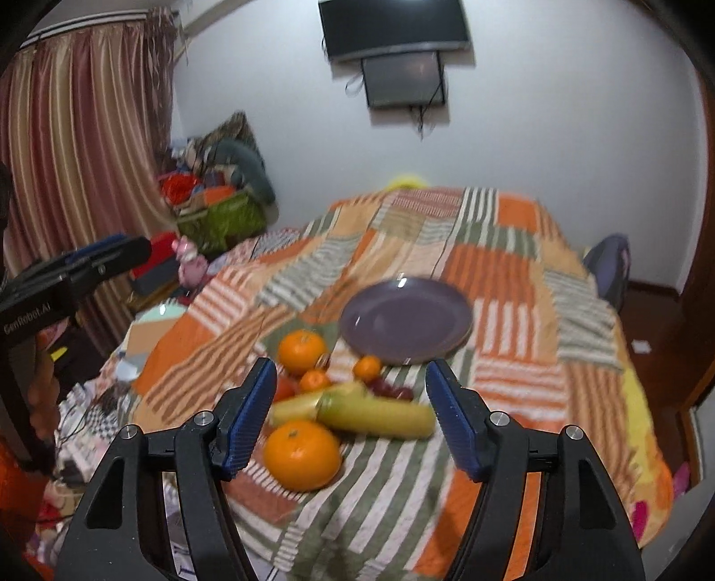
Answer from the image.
**Find a patchwork striped quilt and give the pixel. Don't guess: give 'n/a' if it isn't shown.**
<505, 250>

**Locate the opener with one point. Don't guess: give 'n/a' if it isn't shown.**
n/a

**What is the distance between the camera and the spot at <534, 390>? Roughly is fine. Spell it out.**
Twenty-five centimetres.

